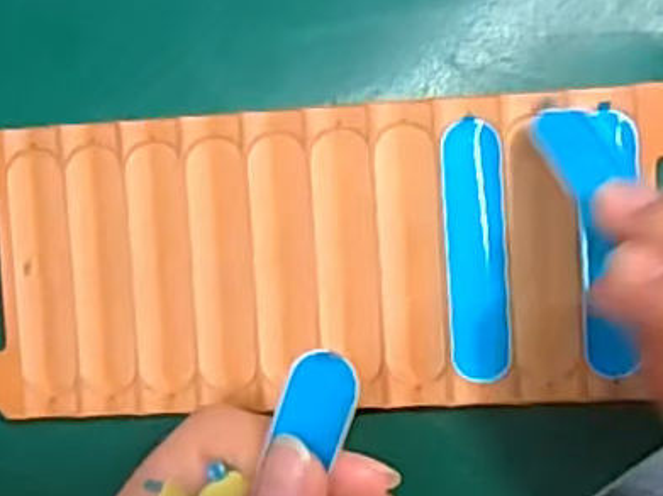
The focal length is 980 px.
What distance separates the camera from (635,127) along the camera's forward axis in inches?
8.96

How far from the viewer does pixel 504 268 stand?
9.23 inches

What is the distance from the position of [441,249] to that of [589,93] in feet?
0.17

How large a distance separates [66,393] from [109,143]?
6.6 cm

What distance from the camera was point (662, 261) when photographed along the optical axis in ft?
0.58

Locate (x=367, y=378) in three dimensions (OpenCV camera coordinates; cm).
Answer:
(0.9, 3.2, 24.2)

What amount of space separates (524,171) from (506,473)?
8.0 centimetres

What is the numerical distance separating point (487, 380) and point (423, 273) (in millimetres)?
30

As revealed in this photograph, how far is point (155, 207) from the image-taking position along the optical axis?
25.0cm

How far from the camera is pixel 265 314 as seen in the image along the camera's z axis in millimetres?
246

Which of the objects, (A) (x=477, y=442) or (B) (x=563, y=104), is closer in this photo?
(B) (x=563, y=104)

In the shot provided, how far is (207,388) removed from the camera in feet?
0.82

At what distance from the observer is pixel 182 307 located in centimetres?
25.0

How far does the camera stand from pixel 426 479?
0.839 ft

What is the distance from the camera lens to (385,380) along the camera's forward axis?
241mm

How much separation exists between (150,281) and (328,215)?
49 millimetres

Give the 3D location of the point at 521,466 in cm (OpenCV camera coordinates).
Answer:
(5.0, 5.7, 25.5)

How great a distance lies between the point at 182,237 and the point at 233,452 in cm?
6.5

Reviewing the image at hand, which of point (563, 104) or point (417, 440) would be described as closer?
point (563, 104)

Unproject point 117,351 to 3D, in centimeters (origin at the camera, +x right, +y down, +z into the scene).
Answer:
(-5.5, 2.7, 25.3)
